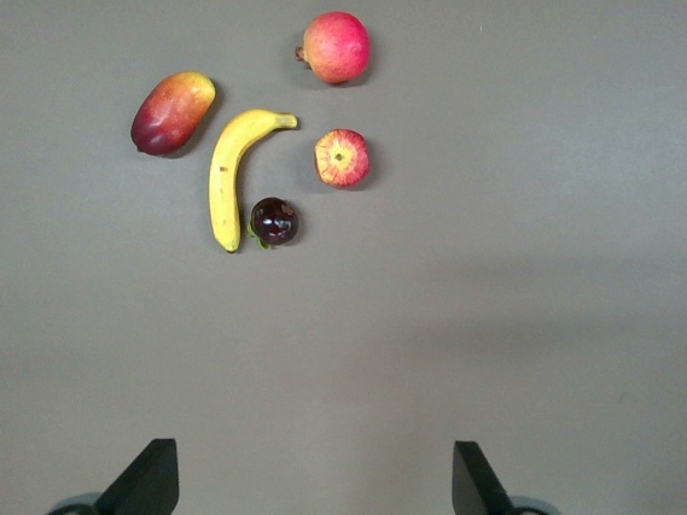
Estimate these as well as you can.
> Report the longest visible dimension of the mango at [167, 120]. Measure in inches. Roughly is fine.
5
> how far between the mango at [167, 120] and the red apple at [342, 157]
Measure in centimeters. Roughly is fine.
22
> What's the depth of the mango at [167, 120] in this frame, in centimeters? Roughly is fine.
56
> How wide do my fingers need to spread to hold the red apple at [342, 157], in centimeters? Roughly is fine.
6
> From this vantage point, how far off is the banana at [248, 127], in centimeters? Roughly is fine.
58
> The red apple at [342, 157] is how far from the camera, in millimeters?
547
